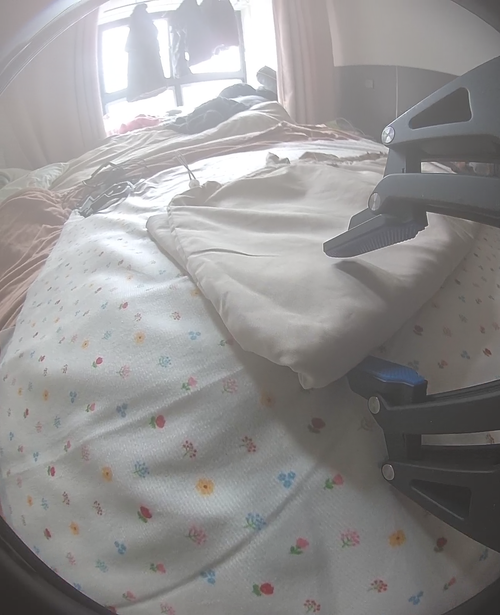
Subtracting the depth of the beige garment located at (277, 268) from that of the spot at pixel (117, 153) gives 23.9 in.
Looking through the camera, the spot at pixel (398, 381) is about 2.7 in away.
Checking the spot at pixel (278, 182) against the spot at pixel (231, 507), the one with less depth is the spot at pixel (231, 507).
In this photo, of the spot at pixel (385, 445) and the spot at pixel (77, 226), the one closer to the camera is the spot at pixel (385, 445).
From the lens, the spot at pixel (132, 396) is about 3.7 in away.
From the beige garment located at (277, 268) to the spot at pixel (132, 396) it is 4.1 in.
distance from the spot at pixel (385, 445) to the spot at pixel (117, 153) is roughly 49.2 in
